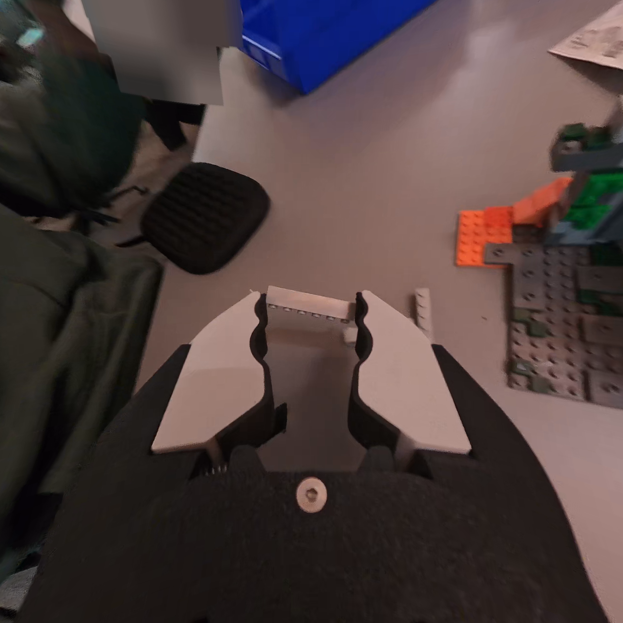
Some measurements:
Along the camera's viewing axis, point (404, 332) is 9.7 centimeters out.
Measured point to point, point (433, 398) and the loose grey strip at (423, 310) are 11.4 centimeters apart.
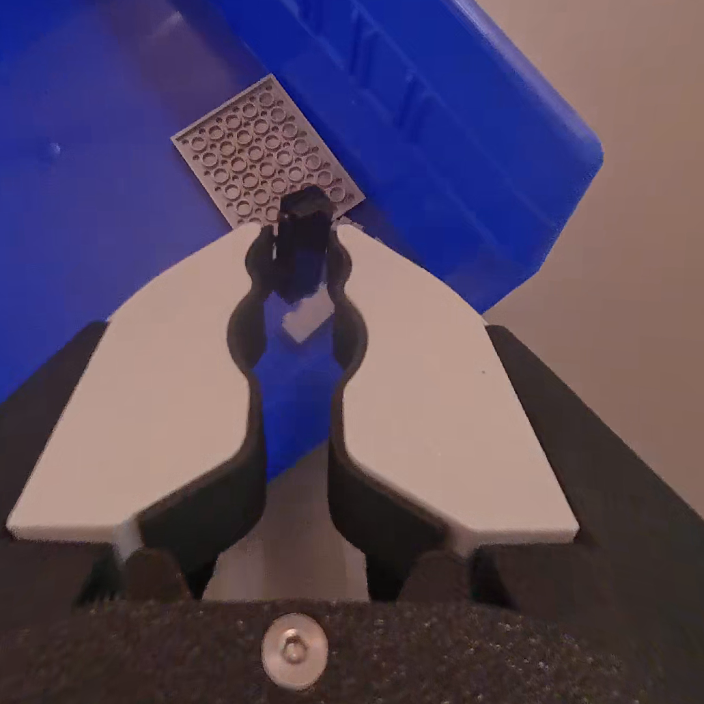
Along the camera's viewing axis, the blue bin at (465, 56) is 11.8 centimeters out.
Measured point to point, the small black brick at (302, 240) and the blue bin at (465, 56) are 5.6 centimeters apart.
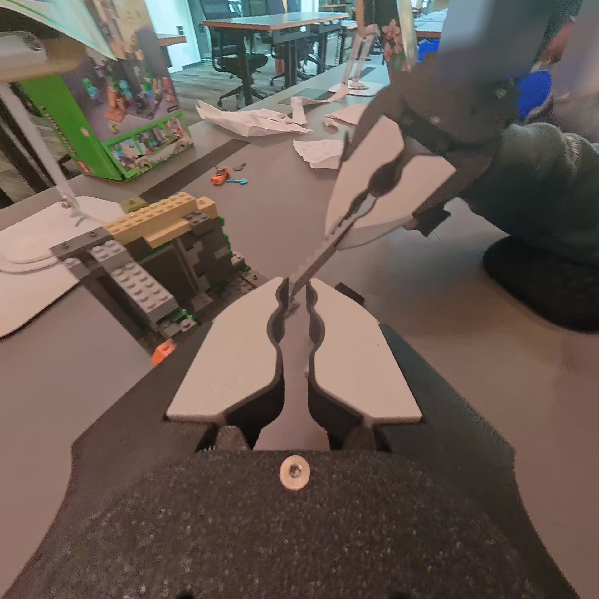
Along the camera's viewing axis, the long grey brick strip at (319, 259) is 17.2 centimeters out.
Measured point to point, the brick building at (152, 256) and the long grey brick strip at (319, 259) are 12.9 centimeters apart.
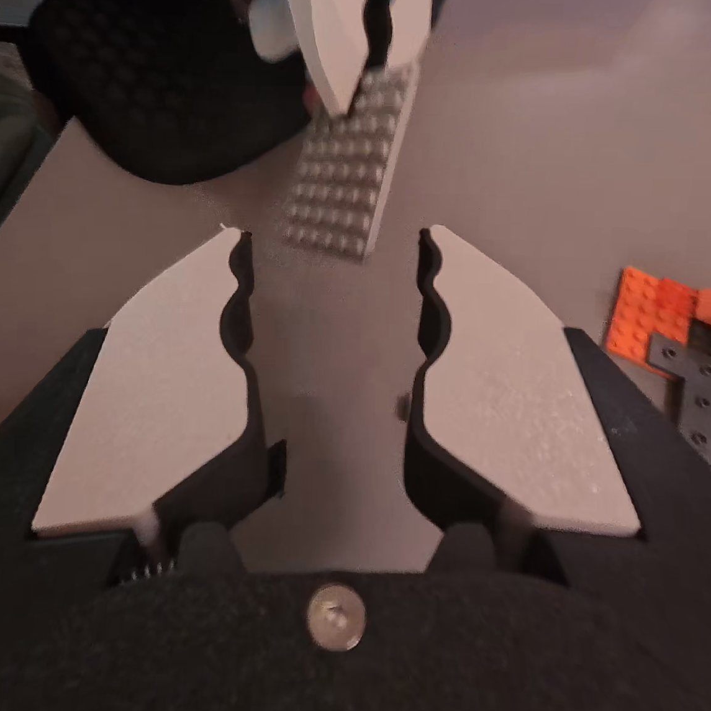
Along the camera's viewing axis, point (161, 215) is 23.4 centimeters out.
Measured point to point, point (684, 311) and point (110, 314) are 26.1 centimeters apart.
